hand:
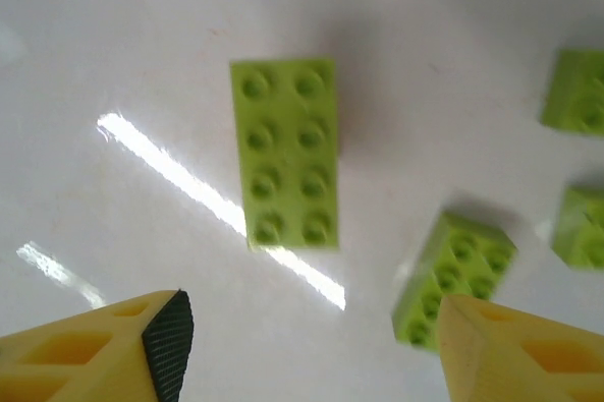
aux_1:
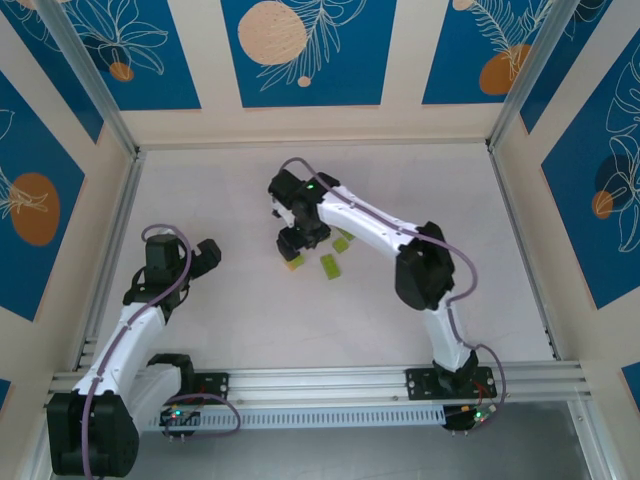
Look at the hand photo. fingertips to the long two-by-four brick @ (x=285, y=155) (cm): 4.9
